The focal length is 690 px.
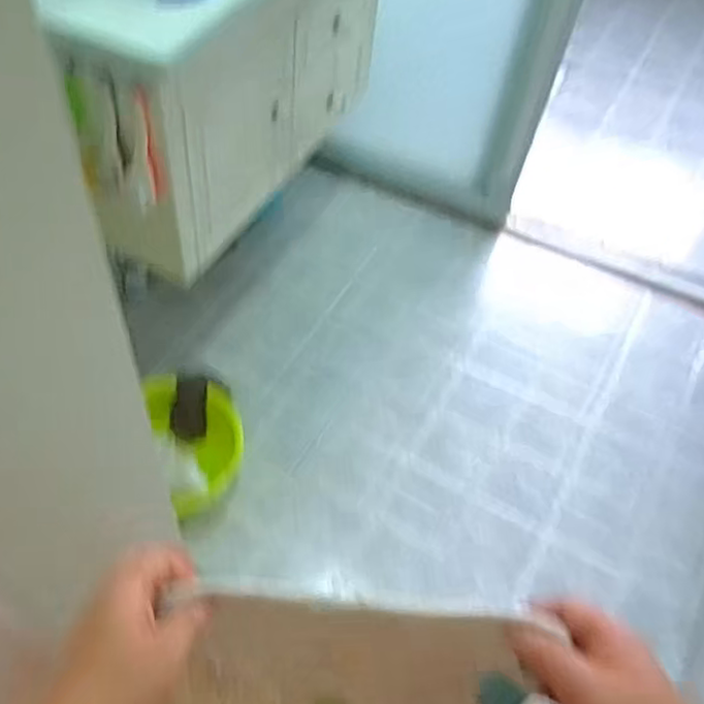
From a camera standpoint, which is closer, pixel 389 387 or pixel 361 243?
pixel 389 387

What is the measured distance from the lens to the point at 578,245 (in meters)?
2.168

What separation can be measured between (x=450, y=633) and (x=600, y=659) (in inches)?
3.05

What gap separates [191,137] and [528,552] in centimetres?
103.0

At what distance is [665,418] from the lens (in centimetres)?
179.1

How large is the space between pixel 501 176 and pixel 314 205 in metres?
0.527

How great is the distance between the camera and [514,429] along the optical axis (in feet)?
5.588

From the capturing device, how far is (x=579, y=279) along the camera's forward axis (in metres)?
2.149

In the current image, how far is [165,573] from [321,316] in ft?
4.721

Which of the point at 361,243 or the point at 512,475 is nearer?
the point at 512,475

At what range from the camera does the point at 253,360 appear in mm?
1695

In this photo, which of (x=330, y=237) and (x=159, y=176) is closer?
(x=159, y=176)

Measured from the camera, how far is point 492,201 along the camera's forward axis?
2.040 m

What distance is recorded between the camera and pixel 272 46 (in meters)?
1.296

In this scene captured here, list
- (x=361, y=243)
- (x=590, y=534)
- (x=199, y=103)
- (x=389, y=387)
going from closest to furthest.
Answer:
1. (x=199, y=103)
2. (x=590, y=534)
3. (x=389, y=387)
4. (x=361, y=243)

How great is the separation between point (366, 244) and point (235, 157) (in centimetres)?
74.7

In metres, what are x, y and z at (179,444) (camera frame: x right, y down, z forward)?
(-0.380, 0.203, 1.481)

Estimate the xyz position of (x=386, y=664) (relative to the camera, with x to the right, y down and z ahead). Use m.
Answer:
(0.021, 0.203, 0.456)

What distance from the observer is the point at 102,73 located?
3.430 feet

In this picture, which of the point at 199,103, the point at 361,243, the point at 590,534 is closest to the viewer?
the point at 199,103

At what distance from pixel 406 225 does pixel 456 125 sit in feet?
1.004

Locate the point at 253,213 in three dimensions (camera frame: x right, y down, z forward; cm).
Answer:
(-22.4, -31.2, 155.0)

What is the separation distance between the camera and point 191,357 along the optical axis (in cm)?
173.9
